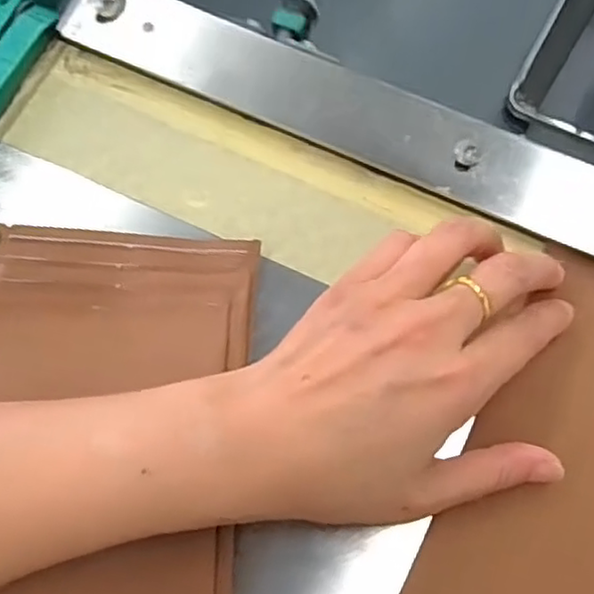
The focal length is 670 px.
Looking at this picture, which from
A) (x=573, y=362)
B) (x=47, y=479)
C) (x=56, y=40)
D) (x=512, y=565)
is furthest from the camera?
(x=56, y=40)

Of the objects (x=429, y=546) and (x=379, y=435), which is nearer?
(x=379, y=435)

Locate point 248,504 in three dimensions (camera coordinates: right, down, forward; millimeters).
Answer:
(-16, 70, 220)

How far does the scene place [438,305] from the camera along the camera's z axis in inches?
9.29

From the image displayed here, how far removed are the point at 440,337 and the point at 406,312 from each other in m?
0.015

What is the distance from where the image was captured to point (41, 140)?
0.332 metres

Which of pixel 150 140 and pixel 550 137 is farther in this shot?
pixel 550 137

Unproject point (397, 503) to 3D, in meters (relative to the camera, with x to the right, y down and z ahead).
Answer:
(0.036, 0.075, 0.233)

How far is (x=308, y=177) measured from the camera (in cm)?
31.5

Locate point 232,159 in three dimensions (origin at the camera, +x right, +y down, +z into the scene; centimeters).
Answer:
(-2.9, -6.1, 32.1)

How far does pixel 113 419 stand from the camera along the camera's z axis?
22.9 centimetres

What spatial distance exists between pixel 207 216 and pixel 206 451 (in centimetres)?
12.8

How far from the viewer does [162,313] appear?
28.3 cm

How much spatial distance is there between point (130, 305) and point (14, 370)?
2.14 inches

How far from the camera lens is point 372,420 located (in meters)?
0.223

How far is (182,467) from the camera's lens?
0.216 m

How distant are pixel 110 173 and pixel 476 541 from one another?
22.8 centimetres

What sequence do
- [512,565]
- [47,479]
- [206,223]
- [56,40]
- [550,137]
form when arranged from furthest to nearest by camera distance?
[550,137], [56,40], [206,223], [512,565], [47,479]

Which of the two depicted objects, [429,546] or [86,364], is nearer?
[429,546]

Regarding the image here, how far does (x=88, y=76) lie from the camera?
34.2 cm

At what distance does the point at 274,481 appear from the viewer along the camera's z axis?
0.721 feet

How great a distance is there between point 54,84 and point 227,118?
3.42 inches

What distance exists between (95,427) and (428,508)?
12.3cm
